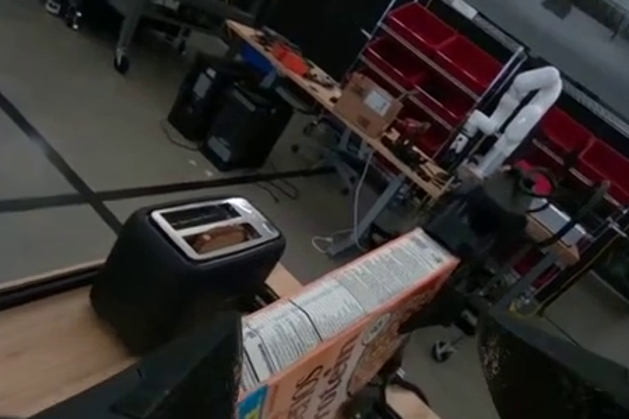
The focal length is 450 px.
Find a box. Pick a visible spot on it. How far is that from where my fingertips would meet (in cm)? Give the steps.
Where the fingertips would meet: pixel (369, 334), depth ~ 11.0 cm
Box: pixel (369, 106), depth ~ 286.9 cm
Ahead = object depth - fingertip depth = 286.9 - 11.0 = 275.9 cm
Right of the fingertips ~ 26.0 cm
Down from the fingertips ~ -96.3 cm
Straight-line distance = sqrt(ahead**2 + right**2 + down**2) = sqrt(275.9**2 + 26.0**2 + (-96.3)**2) = 293.4 cm
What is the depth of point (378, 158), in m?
3.626
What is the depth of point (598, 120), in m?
4.235
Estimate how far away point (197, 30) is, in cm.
377.8
